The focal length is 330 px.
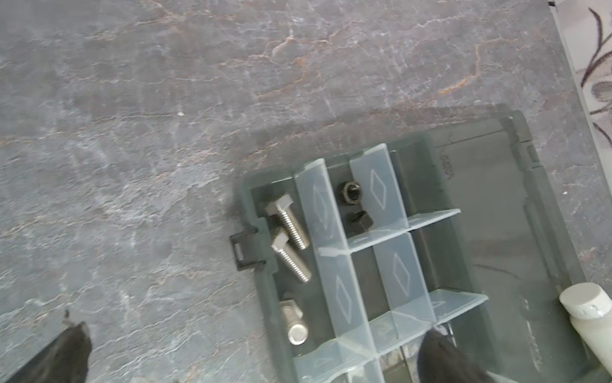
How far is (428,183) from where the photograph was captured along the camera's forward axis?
0.35 meters

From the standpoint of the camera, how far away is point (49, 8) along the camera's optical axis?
9.08 inches

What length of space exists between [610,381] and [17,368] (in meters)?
0.60

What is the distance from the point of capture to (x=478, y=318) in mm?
360

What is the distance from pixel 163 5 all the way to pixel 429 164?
11.37 inches

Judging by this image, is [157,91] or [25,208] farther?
[157,91]

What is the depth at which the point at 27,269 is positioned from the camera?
0.21 m

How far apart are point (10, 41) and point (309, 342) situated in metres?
0.34

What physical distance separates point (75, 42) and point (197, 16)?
0.11 meters

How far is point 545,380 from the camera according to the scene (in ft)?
1.39

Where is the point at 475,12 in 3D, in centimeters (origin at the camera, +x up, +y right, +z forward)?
(23.0, 22.4, 47.6)

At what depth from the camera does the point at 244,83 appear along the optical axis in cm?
30.4

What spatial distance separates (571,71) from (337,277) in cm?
51.0

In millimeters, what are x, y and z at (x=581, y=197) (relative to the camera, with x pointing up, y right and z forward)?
(-3, 355, 509)

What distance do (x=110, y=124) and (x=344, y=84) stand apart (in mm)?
237

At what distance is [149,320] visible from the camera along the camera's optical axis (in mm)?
245

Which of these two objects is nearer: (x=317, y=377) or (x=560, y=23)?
(x=317, y=377)

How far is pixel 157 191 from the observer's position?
0.26 meters

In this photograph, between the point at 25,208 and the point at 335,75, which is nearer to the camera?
the point at 25,208

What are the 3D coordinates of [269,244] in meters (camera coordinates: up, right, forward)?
(-0.036, -0.030, 0.254)

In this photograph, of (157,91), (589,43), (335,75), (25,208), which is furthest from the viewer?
(589,43)

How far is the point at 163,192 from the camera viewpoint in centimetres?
25.9

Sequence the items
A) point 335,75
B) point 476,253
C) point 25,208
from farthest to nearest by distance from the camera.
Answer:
point 476,253 → point 335,75 → point 25,208
